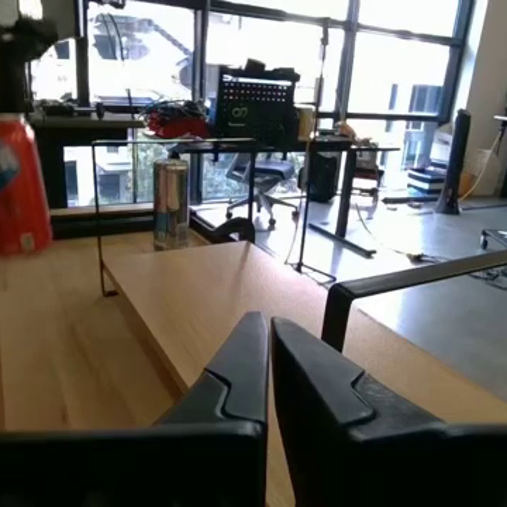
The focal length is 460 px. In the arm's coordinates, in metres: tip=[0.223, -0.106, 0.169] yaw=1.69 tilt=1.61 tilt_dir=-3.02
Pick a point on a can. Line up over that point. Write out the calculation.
Can: at (2, 183)
Where the gripper would land: below the picture
Gap right in the picture ≈ -0.210 m
Gap up in the picture ≈ 0.289 m
Picture right, in the arm's axes = (cos(yaw), sin(yaw)) = (cos(1.69), sin(1.69)) = (-0.119, 0.993)
Picture up, in the arm's axes = (-sin(yaw), cos(yaw)) = (-0.993, -0.119)
Move = gap right × picture right + gap up × picture up = -0.210 × (-0.119, 0.993) + 0.289 × (-0.993, -0.119) = (-0.262, -0.243) m
New position = tip + move = (0.223, -0.106) + (-0.262, -0.243) = (-0.039, -0.349) m
Length of the move = √((-0.262)² + (-0.243)²) = 0.357 m
Already lined up (within 0.02 m)? 0.357 ≥ 0.02, so no
